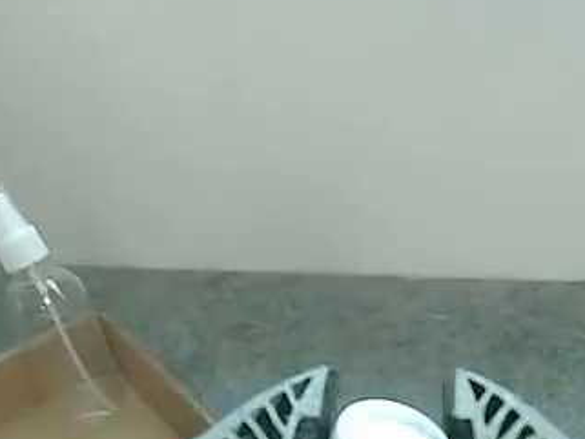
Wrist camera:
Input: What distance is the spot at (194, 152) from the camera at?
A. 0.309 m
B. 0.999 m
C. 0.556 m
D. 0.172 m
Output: C.
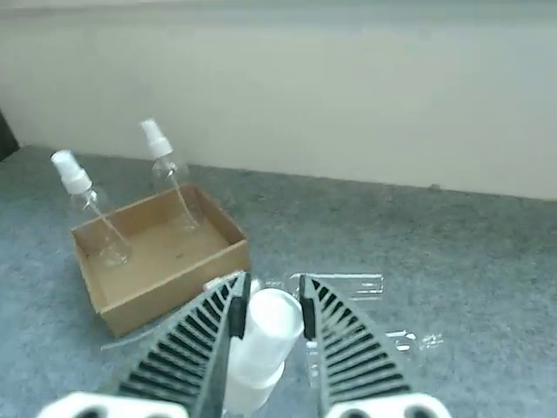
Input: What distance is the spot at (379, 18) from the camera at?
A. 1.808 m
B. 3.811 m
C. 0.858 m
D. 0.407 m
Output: D.
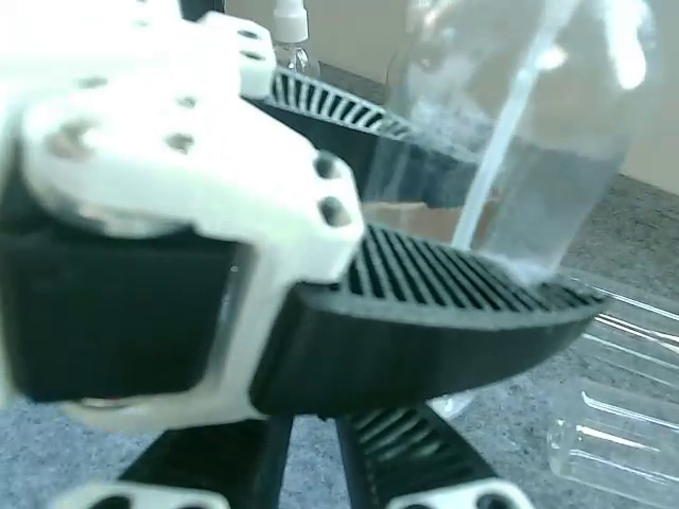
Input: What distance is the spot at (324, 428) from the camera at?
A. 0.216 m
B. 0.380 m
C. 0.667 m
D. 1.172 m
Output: A.
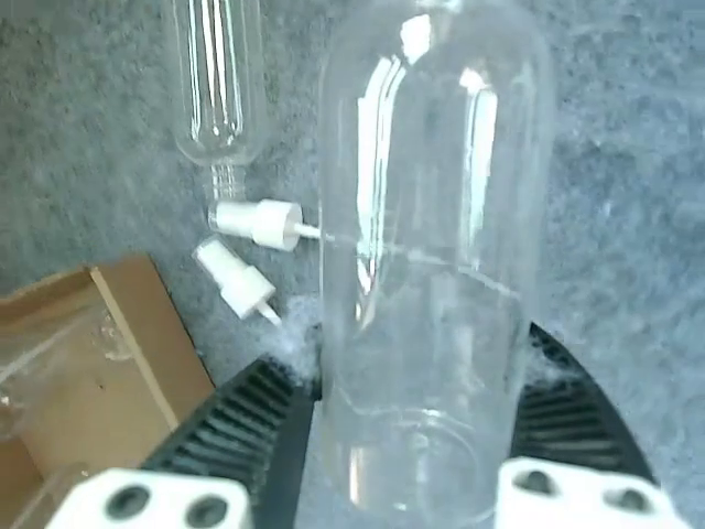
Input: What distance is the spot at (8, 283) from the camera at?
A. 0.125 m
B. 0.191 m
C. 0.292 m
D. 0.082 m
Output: C.
